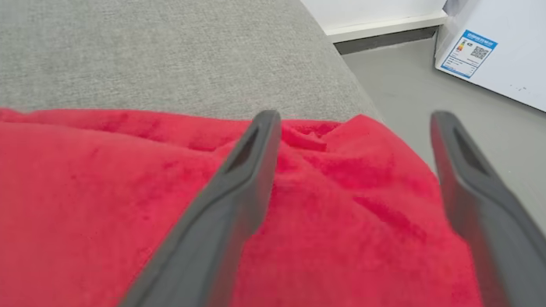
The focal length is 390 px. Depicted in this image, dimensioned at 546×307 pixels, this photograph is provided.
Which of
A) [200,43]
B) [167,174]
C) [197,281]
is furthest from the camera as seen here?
[200,43]

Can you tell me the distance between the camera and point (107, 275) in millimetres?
136

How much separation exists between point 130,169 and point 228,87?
101mm

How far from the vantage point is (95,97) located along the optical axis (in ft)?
0.70

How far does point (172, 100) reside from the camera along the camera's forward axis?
0.726 ft

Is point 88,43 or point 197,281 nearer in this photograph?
point 197,281

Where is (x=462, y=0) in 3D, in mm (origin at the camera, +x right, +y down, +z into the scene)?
(351, -285, 634)

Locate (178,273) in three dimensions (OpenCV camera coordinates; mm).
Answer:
(-15, 20, 70)

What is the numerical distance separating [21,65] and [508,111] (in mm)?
822

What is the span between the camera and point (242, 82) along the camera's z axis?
242 millimetres

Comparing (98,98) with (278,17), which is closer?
(98,98)

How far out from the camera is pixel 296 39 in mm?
284

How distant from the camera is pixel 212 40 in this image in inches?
10.18

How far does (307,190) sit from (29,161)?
96 mm

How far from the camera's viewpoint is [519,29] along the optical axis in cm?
60.4

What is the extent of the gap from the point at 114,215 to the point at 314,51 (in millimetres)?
188

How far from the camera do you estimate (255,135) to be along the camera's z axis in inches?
3.86

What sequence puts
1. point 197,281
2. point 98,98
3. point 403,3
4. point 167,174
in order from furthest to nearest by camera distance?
point 403,3, point 98,98, point 167,174, point 197,281

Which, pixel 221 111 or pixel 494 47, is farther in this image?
pixel 494 47

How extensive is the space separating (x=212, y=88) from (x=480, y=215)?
0.610 ft

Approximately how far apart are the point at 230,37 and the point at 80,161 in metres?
0.15

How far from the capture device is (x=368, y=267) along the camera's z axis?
147 mm

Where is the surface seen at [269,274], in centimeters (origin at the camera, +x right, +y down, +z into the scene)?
(-0.1, 4.2, 14.4)
